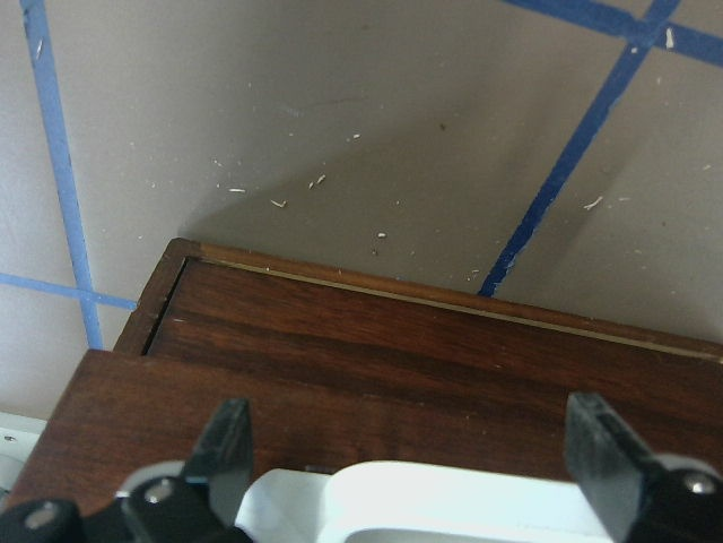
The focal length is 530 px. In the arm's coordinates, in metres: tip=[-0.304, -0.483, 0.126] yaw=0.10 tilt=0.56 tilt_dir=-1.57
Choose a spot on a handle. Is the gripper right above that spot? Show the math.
Handle: pixel (451, 503)
Where the gripper would land: (412, 162)
Offset right in the image ≈ 0.017 m
Offset up in the image ≈ -0.051 m
Image right, in the arm's axes = (cos(yaw), sin(yaw)) = (cos(0.10), sin(0.10)) = (0.995, 0.100)
Image up, in the arm's axes = (-sin(yaw), cos(yaw)) = (-0.100, 0.995)
Move = offset right · image right + offset up · image up = 0.017 · (0.995, 0.100) + (-0.051) · (-0.100, 0.995) = (0.022, -0.049) m
Goal = tip + move = (-0.304, -0.483) + (0.022, -0.049) = (-0.282, -0.532) m
Length of the move = √(0.022² + (-0.049)²) = 0.054 m
Lined up (within 0.02 m)? 0.054 ≥ 0.02, so no
